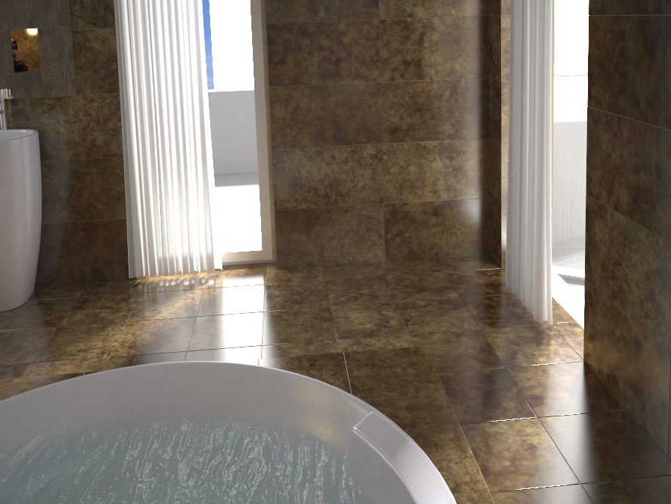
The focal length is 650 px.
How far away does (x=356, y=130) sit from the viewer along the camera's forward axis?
144 inches

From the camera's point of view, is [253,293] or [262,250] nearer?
[253,293]

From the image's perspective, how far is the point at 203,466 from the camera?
2.23 metres

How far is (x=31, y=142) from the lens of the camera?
3.26 m

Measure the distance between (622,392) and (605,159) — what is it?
85cm

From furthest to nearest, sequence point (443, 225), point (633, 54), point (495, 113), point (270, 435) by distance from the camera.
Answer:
point (443, 225), point (495, 113), point (270, 435), point (633, 54)

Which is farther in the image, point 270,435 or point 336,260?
point 336,260

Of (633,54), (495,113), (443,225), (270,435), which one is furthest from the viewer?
(443,225)

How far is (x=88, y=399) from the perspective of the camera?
8.11 ft

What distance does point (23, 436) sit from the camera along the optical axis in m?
2.36

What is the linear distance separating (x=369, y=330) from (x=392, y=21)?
1.65 metres

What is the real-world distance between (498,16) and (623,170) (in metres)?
1.43

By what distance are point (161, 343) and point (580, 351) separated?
72.9 inches

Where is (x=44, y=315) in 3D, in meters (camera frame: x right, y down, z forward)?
(-1.47, 0.31, 3.45)

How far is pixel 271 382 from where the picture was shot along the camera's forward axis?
8.11 ft

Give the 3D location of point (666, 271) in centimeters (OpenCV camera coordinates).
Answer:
(106, 6, 214)

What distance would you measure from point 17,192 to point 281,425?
6.07ft

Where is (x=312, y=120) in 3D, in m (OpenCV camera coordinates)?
(-0.13, -0.73, 3.61)

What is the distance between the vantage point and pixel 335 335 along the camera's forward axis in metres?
3.16

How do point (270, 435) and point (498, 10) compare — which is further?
point (498, 10)

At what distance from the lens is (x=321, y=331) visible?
10.5ft

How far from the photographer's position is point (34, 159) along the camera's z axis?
3306 millimetres

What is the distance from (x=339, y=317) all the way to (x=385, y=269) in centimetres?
63
